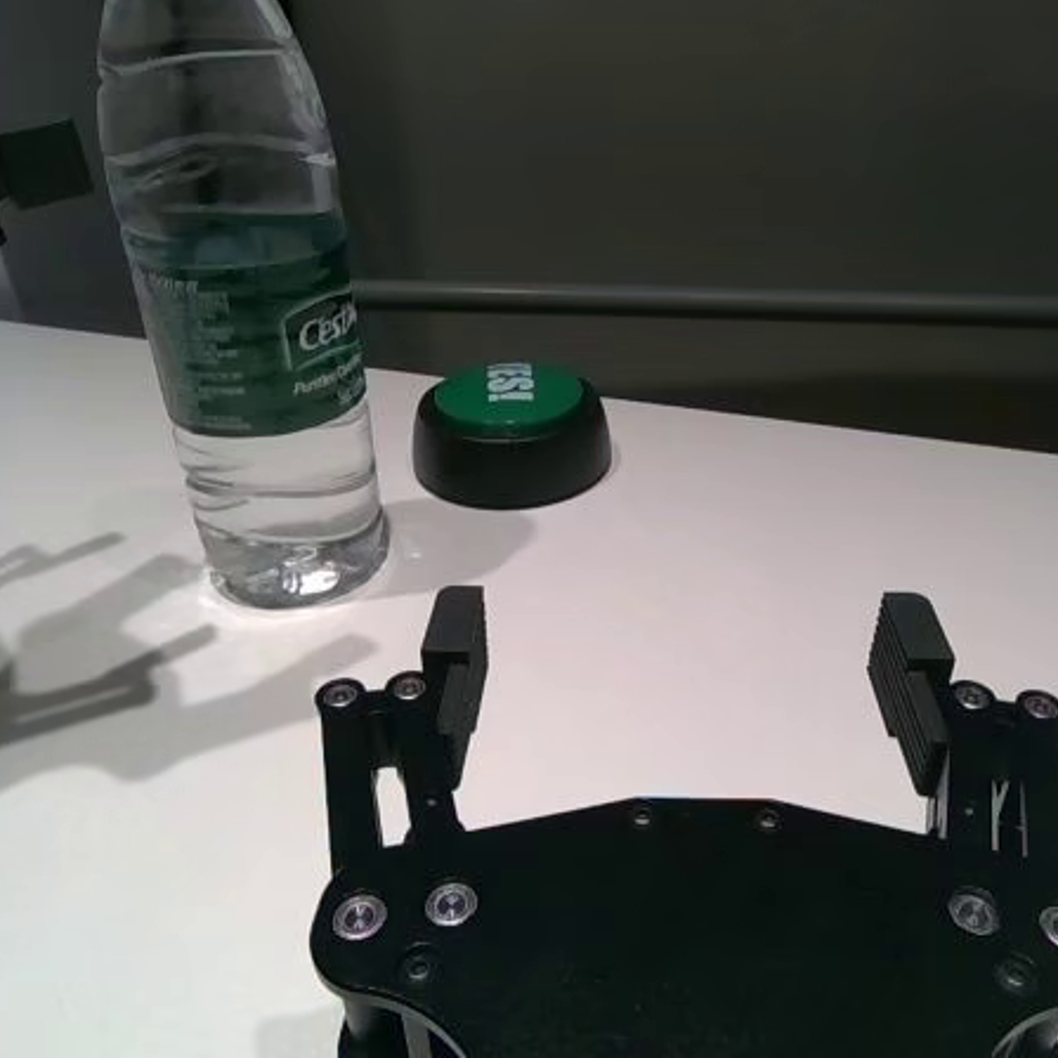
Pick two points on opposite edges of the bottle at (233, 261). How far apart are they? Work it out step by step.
True size ≈ 6.0 cm
Opposite edges: (135, 286), (345, 233)
Size in pixels = √((345 - 135)² + (286 - 233)²) = 217 px
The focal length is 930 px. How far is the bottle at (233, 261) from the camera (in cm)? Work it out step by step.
Depth = focal length · true size / size in pixels = 930 · 6.0 / 217 = 25.7 cm
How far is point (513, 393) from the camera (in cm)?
38.4
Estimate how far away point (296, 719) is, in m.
0.268
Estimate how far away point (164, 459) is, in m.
0.403
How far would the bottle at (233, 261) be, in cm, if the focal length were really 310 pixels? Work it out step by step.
Depth = focal length · true size / size in pixels = 310 · 6.0 / 217 = 8.6 cm
